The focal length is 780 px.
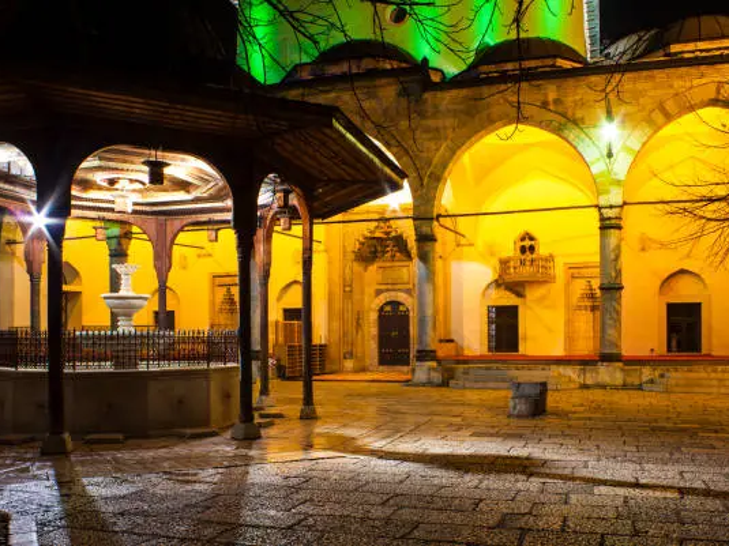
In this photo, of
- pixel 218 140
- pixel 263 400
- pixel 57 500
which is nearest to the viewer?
pixel 57 500

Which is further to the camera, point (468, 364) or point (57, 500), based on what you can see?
point (468, 364)

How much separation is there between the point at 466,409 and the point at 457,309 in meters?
10.7

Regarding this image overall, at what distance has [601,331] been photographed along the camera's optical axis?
17.5 metres

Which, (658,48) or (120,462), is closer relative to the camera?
(120,462)

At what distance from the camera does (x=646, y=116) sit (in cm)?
1717

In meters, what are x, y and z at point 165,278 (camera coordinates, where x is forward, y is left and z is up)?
(15.39, 3.89, -0.11)

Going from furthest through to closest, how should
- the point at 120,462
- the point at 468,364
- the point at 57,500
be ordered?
the point at 468,364, the point at 120,462, the point at 57,500

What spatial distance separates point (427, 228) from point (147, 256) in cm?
1165

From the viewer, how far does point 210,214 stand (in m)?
14.7

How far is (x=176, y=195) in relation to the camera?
13.9m

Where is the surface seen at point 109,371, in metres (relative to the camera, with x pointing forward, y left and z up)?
(8.98, 2.90, -1.12)

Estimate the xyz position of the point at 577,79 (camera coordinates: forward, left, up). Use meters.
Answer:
(17.54, -4.78, 4.35)

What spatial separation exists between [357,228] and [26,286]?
991 cm

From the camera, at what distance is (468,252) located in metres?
23.4

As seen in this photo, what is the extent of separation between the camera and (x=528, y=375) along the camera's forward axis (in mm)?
17965

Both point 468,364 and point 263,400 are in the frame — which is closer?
point 263,400

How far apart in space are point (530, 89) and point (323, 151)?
990 cm

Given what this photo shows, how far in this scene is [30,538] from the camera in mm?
4579

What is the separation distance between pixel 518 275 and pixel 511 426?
12.3 metres

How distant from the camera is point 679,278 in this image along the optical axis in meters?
21.7

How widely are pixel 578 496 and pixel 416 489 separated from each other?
1231 millimetres

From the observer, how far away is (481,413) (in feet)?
40.1
